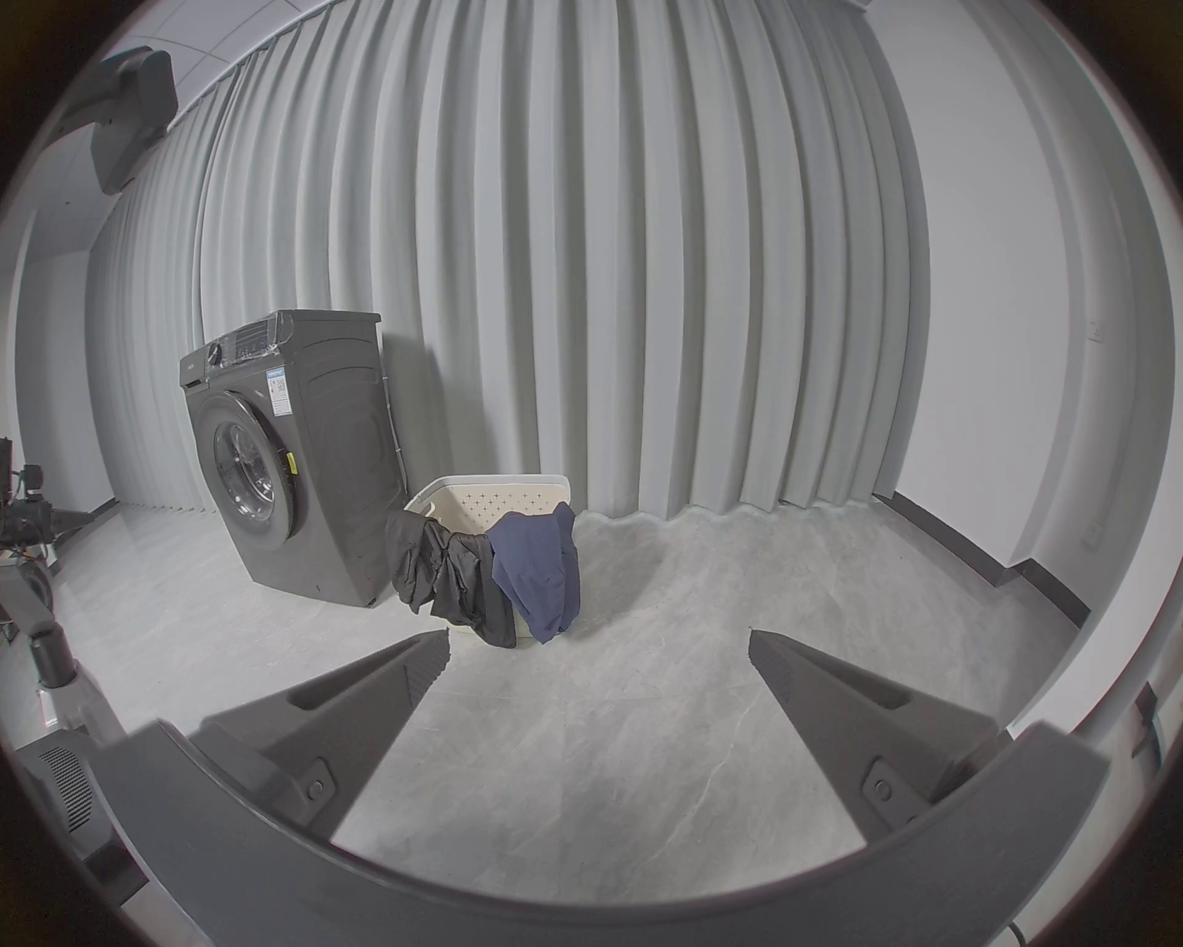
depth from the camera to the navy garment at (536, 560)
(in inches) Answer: about 23.1 in
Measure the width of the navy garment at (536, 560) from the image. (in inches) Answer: about 6.4 in
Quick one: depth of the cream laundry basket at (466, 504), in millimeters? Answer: about 869 mm
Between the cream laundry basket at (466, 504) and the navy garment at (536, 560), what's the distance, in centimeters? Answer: about 38.4 cm
